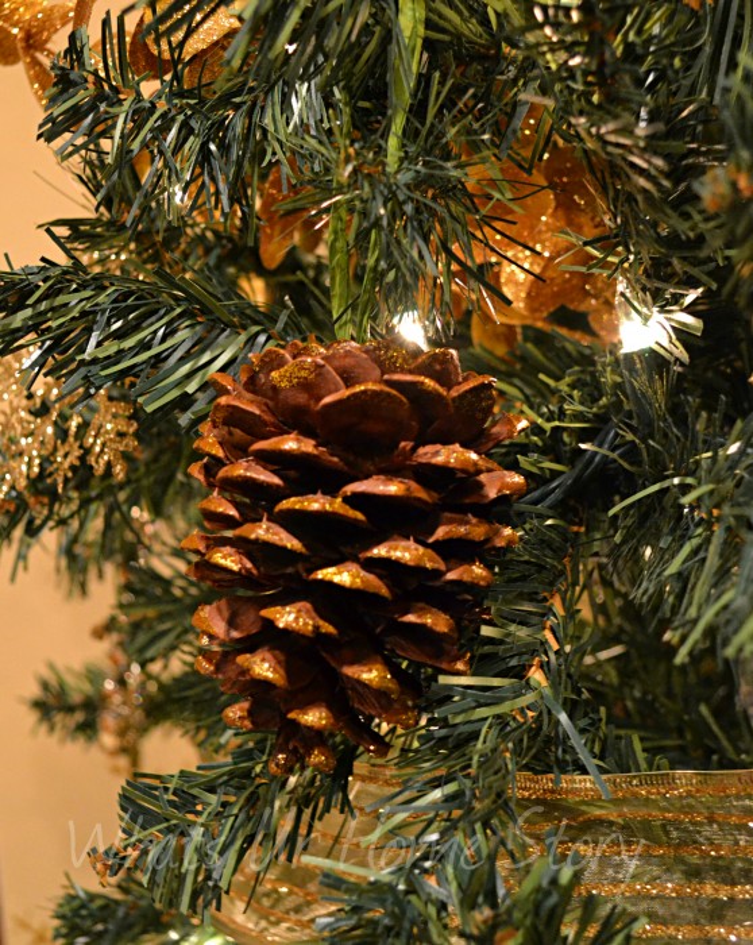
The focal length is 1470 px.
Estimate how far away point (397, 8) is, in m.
0.33
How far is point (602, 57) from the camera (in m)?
0.31
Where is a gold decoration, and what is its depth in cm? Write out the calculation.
Position in the image: (537, 247)
Endpoints: (535, 107), (540, 326)
Apparent span = sqrt((540 - 535)**2 + (326 - 107)**2) = 219 px
Actual span ~ 6.3 cm
Depth = focal length * actual span / apparent span = 1470 * 6.3 / 219 = 42.3 cm
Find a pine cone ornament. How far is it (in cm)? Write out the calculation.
Position in the image: (346, 536)
Endpoints: (293, 767), (386, 342)
Apparent span = sqrt((386 - 293)**2 + (767 - 342)**2) = 435 px
Actual span ~ 10.0 cm
Depth = focal length * actual span / apparent span = 1470 * 10.0 / 435 = 33.8 cm
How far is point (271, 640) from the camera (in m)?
0.34
